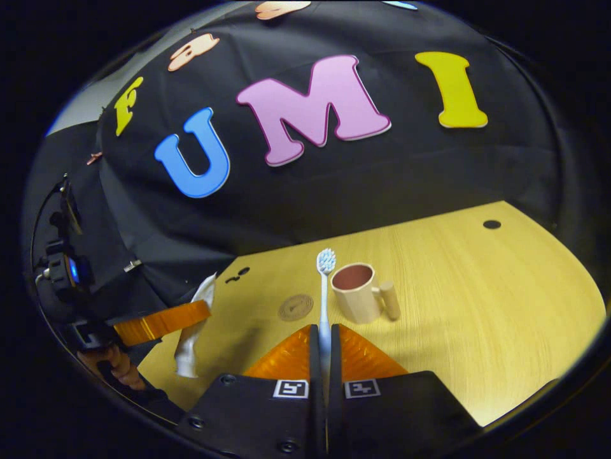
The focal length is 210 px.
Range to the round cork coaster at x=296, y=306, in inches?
17.4 inches
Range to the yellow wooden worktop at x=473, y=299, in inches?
9.6 inches
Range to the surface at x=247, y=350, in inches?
14.1 inches
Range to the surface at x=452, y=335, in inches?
8.2 inches
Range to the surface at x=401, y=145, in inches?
17.6 inches
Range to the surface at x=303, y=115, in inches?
17.7 inches
